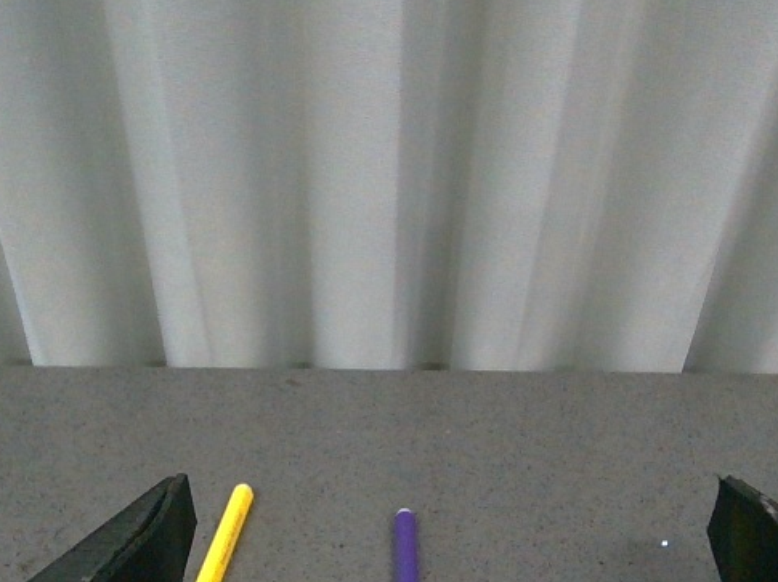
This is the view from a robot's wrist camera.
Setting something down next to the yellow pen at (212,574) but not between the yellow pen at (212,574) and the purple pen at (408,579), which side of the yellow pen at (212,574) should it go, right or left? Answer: Left
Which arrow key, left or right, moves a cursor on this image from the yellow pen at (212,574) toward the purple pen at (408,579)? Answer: Right
